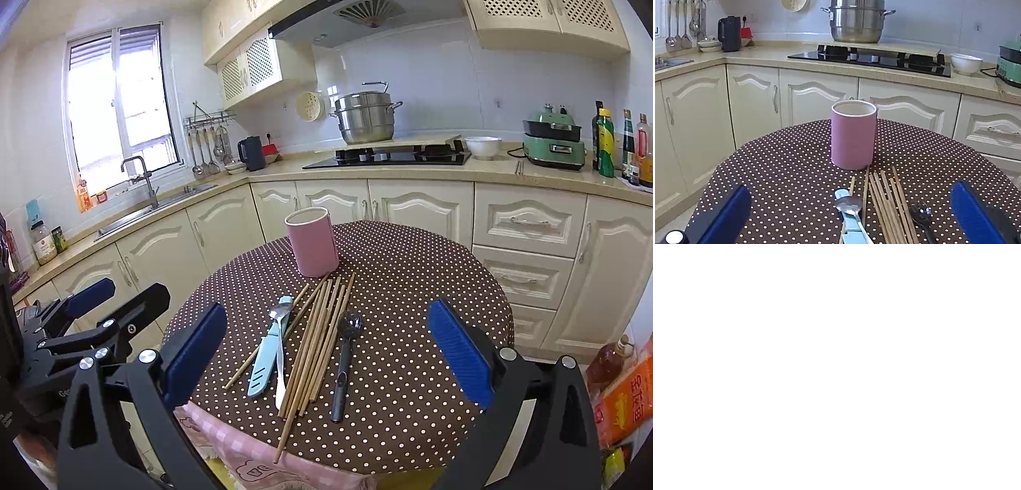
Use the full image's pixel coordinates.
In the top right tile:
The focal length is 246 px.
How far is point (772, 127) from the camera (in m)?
1.26
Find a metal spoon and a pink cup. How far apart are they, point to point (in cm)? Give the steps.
Metal spoon: pixel (867, 236), depth ~ 28.1 cm
Pink cup: pixel (853, 135), depth ~ 42.1 cm
Difference across the image ~ 11.8 cm
Depth difference = 42.1 - 28.1 = 14.0 cm
Straight-line distance = sqrt(difference across the image**2 + depth difference**2) = sqrt(11.8**2 + 14.0**2) = 18.3 cm
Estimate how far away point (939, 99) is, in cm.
87.3
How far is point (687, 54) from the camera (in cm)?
142.9
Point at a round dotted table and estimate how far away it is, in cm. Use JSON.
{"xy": [777, 207], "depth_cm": 33.6}
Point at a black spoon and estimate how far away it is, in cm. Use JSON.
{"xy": [931, 239], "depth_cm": 28.3}
